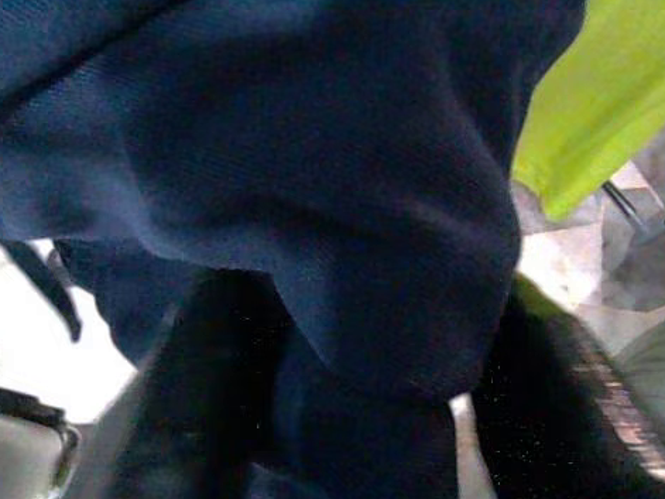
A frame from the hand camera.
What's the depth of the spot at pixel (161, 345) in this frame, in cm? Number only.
7.2

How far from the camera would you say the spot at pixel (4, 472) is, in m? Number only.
0.354

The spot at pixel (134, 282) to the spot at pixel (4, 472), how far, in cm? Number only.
31.8

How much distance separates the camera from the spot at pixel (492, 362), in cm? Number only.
7.8

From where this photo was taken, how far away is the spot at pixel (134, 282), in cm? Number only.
11.9

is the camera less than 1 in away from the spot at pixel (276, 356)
No.

